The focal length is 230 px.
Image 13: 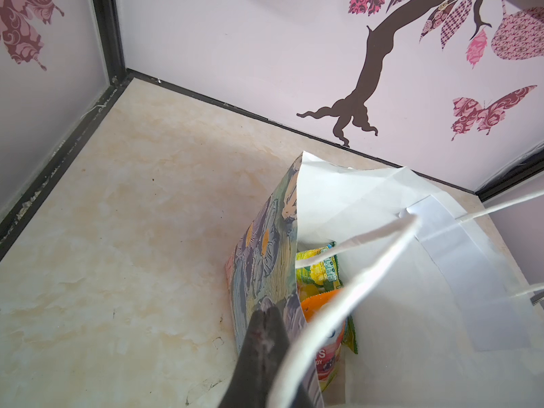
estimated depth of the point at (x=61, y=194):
13.3 inches
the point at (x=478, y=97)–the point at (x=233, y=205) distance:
26.8 inches
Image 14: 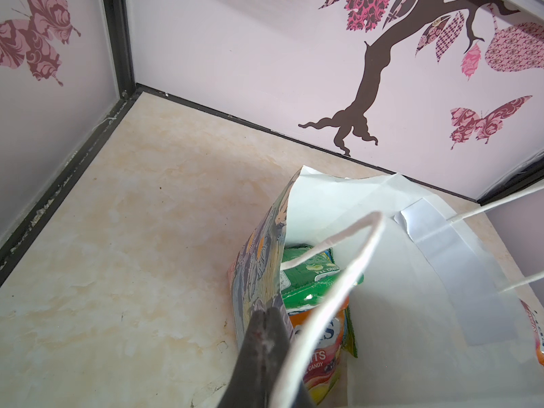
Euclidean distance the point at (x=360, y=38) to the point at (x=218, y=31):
12.3 inches
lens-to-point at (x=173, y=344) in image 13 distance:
12.0 inches
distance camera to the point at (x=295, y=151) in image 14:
24.3 inches
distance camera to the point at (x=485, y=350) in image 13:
7.5 inches
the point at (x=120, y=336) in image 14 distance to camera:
11.6 inches
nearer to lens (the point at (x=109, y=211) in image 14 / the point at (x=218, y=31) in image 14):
The point at (x=109, y=211) in image 14
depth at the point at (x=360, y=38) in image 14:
19.6 inches
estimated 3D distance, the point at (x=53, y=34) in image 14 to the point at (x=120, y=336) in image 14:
17.0 inches
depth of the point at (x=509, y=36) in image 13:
19.2 inches
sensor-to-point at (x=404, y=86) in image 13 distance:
22.7 inches
